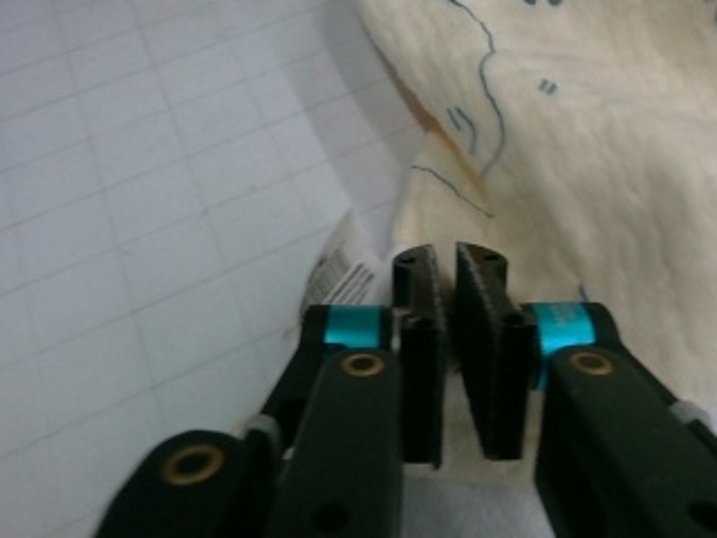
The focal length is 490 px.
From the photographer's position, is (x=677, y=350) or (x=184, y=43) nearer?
(x=677, y=350)

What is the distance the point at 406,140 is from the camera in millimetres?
135

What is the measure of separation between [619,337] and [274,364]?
72 mm

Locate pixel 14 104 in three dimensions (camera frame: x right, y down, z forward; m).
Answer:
(-0.105, -0.050, 0.156)

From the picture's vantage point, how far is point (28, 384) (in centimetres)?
11.7

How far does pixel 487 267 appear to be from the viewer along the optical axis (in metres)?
0.086

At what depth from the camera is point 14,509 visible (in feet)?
0.347

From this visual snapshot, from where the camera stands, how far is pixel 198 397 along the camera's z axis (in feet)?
0.364

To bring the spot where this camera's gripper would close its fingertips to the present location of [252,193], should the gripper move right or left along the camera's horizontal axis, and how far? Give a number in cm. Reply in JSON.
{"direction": "left", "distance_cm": 4.5}

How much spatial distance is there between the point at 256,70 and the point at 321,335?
10.4 centimetres

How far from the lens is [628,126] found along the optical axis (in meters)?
0.097

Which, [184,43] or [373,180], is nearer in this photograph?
[373,180]

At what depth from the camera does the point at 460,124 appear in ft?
0.395

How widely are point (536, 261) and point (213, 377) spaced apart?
76 mm

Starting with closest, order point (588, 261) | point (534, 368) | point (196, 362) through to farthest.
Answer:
point (534, 368) < point (588, 261) < point (196, 362)

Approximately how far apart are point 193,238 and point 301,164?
34 millimetres

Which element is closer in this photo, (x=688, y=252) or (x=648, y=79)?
(x=688, y=252)

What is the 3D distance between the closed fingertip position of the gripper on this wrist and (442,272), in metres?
0.013

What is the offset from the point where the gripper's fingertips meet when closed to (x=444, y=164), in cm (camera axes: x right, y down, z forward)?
(0.5, -3.2, 0.9)

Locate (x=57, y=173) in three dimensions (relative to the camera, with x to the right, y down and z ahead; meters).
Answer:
(-0.084, -0.027, 0.142)

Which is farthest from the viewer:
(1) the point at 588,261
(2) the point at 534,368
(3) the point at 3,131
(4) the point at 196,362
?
(3) the point at 3,131

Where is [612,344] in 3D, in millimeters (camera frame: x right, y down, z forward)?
(39, 11, 71)

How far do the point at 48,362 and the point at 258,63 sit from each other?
101 millimetres

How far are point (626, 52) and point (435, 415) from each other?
113 millimetres

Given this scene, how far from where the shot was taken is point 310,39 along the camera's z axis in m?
0.155

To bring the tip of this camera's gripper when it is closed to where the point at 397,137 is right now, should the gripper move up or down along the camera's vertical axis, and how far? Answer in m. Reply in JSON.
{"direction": "up", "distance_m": 0.043}

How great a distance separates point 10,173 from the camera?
0.473 feet
